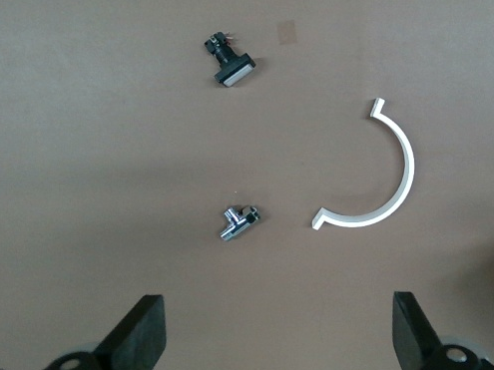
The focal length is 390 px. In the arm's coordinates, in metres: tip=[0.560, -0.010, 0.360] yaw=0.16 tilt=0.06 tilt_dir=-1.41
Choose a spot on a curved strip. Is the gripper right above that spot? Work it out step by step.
Curved strip: pixel (323, 216)
Where the gripper would land: (298, 160)
Error right in the picture ≈ 0.033 m
Error up in the picture ≈ -0.075 m
Picture right, in the arm's axes = (cos(yaw), sin(yaw)) = (cos(0.16), sin(0.16)) = (0.987, 0.159)
Picture up, in the arm's axes = (-sin(yaw), cos(yaw)) = (-0.159, 0.987)
Move = error right × picture right + error up × picture up = 0.033 × (0.987, 0.159) + (-0.075) × (-0.159, 0.987) = (0.044, -0.069) m
Goal = tip + move = (0.560, -0.010) + (0.044, -0.069) = (0.604, -0.079) m
Length of the move = √(0.044² + (-0.069)²) = 0.082 m
Lined up (within 0.02 m)? 0.082 ≥ 0.02, so no
